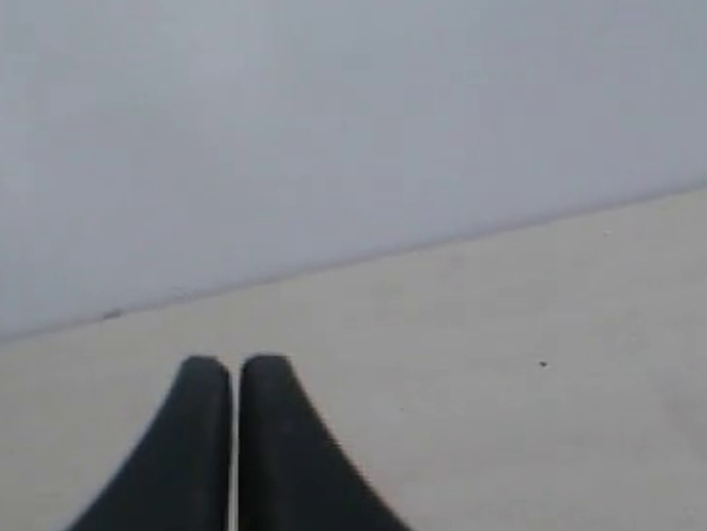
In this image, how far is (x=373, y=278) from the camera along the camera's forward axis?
0.693 metres

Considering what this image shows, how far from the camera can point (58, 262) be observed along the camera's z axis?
2.287 feet

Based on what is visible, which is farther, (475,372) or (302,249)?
(302,249)

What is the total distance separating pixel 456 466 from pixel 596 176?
0.911 ft

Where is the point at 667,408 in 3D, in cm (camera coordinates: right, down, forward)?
(15.4, 6.9, 50.5)

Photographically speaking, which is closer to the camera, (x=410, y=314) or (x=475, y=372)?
(x=475, y=372)

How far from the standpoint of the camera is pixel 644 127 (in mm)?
670

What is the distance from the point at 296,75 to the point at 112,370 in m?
0.239

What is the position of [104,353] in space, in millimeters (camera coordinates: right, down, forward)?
(-178, 63, 675)

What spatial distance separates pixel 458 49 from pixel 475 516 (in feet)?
1.017

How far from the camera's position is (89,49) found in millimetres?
618

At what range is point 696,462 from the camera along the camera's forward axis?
0.467 meters

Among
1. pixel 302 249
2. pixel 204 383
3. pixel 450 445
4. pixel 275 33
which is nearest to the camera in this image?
pixel 204 383

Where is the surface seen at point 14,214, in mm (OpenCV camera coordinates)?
(-249, -36, 676)

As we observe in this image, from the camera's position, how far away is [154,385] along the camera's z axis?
62.0 centimetres

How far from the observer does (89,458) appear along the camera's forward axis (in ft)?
1.843

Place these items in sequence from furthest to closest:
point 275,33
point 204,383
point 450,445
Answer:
point 275,33 > point 450,445 > point 204,383

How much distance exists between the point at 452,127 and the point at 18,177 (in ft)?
1.023

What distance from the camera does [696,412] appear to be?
49.8cm

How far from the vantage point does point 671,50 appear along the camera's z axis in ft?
2.114

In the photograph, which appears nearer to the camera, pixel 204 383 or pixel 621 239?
pixel 204 383

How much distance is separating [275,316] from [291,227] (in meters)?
0.067

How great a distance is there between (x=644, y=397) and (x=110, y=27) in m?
0.393
